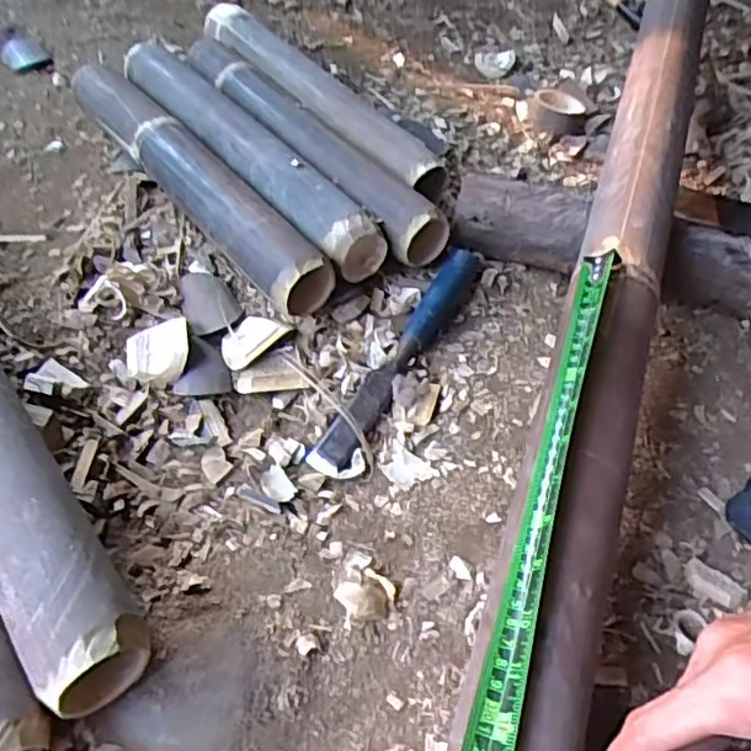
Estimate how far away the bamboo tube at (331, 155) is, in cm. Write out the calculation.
Edge pixels: (208, 38), (440, 255)
Physical size ≈ 30.4 cm
Apparent size = √((440 − 208)² + (255 − 38)²) = 318 px
Focal length ≈ 690 px
Depth = focal length × physical size ÷ apparent size = 690 × 30.4 ÷ 318 = 66.0 cm
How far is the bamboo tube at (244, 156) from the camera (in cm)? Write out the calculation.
Edge pixels: (137, 44), (379, 268)
Physical size ≈ 30.2 cm
Apparent size = √((379 − 137)² + (268 − 44)²) = 330 px
Depth = focal length × physical size ÷ apparent size = 690 × 30.2 ÷ 330 = 63.1 cm
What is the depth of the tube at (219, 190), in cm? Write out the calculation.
Edge pixels: (82, 65), (322, 304)
Physical size ≈ 30.2 cm
Apparent size = √((322 − 82)² + (304 − 65)²) = 339 px
Depth = focal length × physical size ÷ apparent size = 690 × 30.2 ÷ 339 = 61.5 cm
